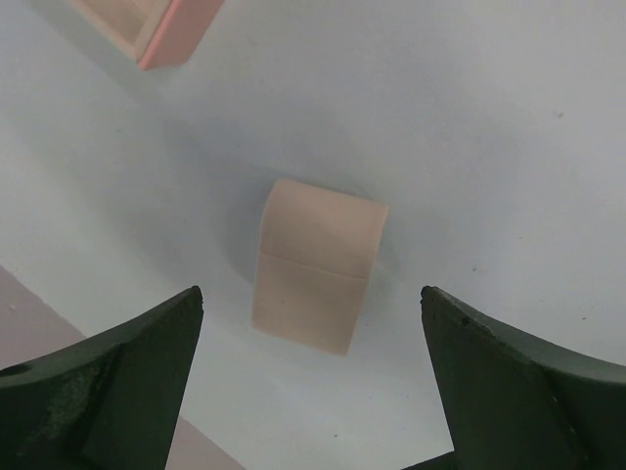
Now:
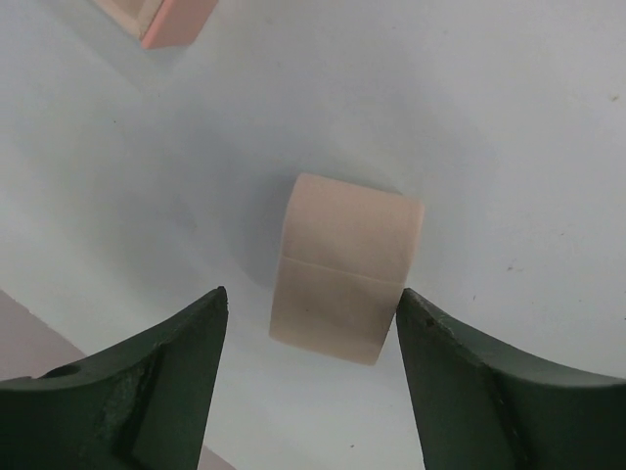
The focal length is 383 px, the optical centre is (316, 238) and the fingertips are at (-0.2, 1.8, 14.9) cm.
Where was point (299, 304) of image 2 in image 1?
[276, 296]
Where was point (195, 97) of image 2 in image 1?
[188, 109]
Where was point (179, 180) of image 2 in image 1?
[173, 184]
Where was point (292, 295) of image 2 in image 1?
[270, 288]
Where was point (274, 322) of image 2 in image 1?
[255, 313]
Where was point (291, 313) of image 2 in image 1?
[270, 305]
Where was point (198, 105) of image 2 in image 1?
[191, 117]
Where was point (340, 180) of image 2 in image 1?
[316, 185]
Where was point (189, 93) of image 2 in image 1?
[183, 106]
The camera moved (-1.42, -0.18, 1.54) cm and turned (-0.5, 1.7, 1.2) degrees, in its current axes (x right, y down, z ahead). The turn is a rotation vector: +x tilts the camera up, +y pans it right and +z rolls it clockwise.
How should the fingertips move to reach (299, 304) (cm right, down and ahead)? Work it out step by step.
Match in image 1: (276, 296)
Lens distortion: small
With the camera's turn undone = (276, 296) rotated by (0.5, -1.7, -1.2) degrees = (266, 294)
Parallax in x = 266 - 299 = -33 px
Pixels from centre = 266 - 316 = -50 px
Depth = (focal length * move right - pixels from centre * move ahead) / parallax = (383 * (-1.42) - (-50) * 1.54) / (-33) = (-543.86 - (-77)) / (-33) = -466.86 / (-33) = 14.1 cm
Right of the camera = (x - centre x) * depth / focal length = (299 - 316) * 14.1 / 383 = -0.6 cm
Down from the camera = (y - centre y) * depth / focal length = (304 - 238) * 14.1 / 383 = 2.4 cm
Offset = (right, down, depth) - fingertips = (-0.6, 2.4, 14.1) - (-0.2, 1.8, 14.9) = (-0.4, 0.6, -0.8) cm
If I closed now, would that point be between the fingertips? yes
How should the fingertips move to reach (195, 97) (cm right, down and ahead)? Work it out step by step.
Match in image 1: (188, 109)
Lens distortion: small
With the camera's turn undone = (188, 109) rotated by (0.5, -1.7, -1.2) degrees = (172, 107)
Parallax in x = 172 - 195 = -23 px
Pixels from centre = 172 - 316 = -144 px
Depth = (focal length * move right - pixels from centre * move ahead) / parallax = (383 * (-1.42) - (-144) * 1.54) / (-23) = (-543.86 - (-221.76)) / (-23) = -322.1 / (-23) = 14.0 cm
Right of the camera = (x - centre x) * depth / focal length = (195 - 316) * 14.0 / 383 = -4.4 cm
Down from the camera = (y - centre y) * depth / focal length = (97 - 238) * 14.0 / 383 = -5.2 cm
Offset = (right, down, depth) - fingertips = (-4.4, -5.2, 14.0) - (-0.2, 1.8, 14.9) = (-4.2, -7.0, -0.9) cm
If I closed now, would that point be between the fingertips? no
